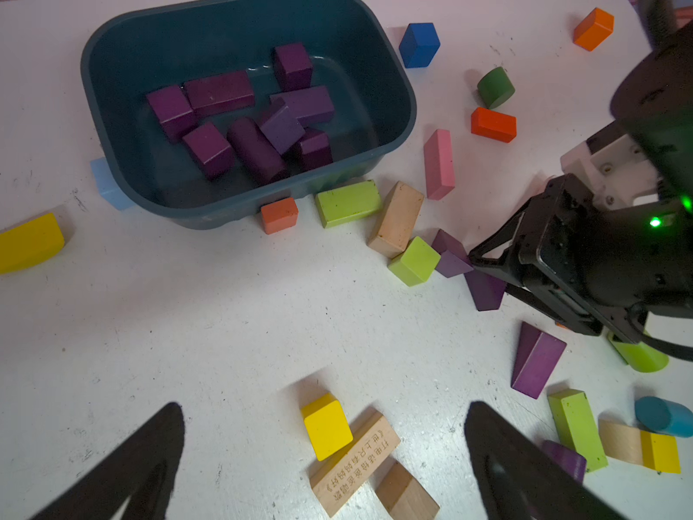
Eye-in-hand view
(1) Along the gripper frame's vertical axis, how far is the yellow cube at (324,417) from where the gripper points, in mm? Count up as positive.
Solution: -107
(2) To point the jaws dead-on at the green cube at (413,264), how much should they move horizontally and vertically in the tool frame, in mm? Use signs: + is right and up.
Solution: [+79, -33]
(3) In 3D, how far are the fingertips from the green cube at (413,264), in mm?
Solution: 183
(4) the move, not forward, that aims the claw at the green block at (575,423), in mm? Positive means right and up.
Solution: [+228, -158]
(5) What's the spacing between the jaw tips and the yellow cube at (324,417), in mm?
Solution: 132
